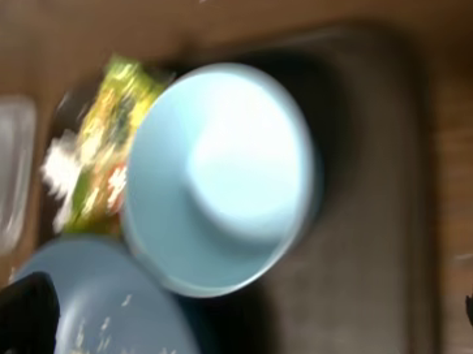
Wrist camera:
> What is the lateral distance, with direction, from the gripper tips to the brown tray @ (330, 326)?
It comes to 3.8cm to the right.
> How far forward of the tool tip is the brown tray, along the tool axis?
9.7cm more.
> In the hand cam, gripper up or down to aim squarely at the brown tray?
Down.
